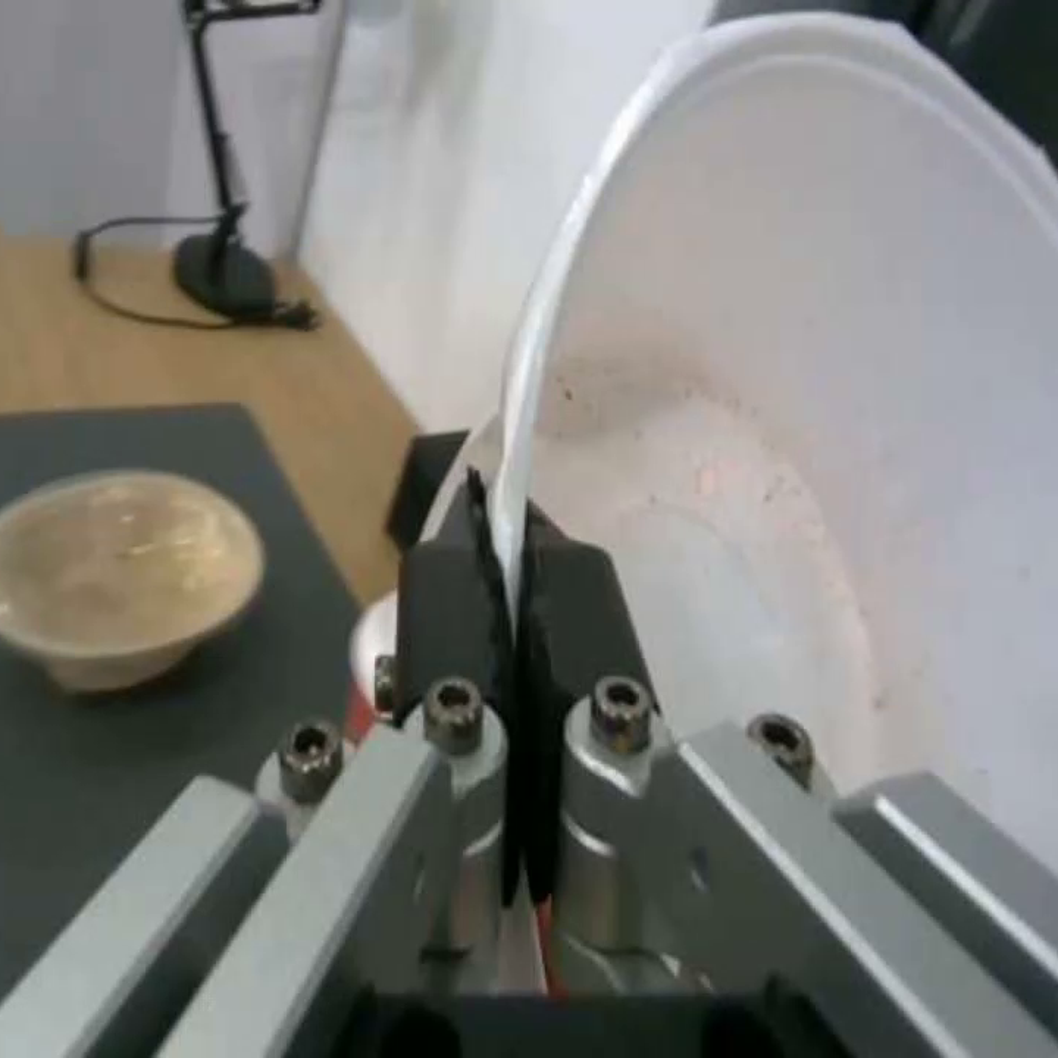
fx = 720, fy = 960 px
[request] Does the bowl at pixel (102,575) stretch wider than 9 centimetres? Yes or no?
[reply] Yes.
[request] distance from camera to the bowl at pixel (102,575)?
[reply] About 578 millimetres.
